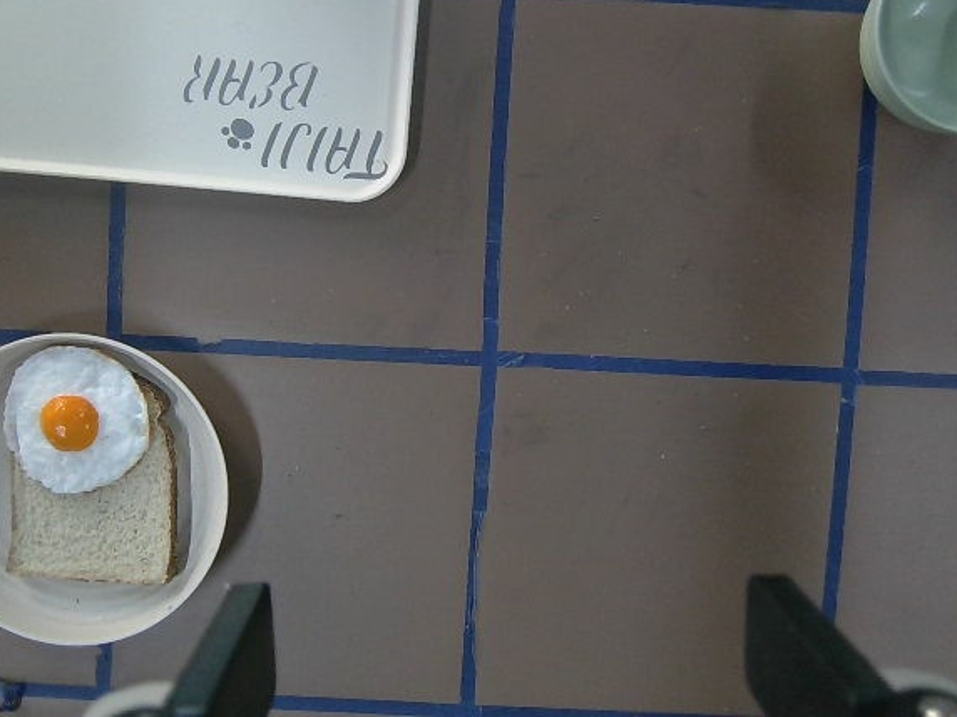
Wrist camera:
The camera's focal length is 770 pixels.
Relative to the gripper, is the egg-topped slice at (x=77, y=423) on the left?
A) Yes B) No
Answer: A
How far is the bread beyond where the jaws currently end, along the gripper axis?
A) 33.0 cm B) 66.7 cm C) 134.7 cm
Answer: A
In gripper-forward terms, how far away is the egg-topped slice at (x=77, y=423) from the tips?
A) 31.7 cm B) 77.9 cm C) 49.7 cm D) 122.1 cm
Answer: A
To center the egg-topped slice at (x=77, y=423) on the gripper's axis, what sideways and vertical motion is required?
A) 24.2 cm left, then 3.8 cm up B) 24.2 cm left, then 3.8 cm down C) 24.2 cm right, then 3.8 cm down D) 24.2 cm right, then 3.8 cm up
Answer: B
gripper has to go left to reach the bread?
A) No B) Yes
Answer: B
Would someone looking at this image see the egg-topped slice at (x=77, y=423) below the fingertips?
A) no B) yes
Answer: A
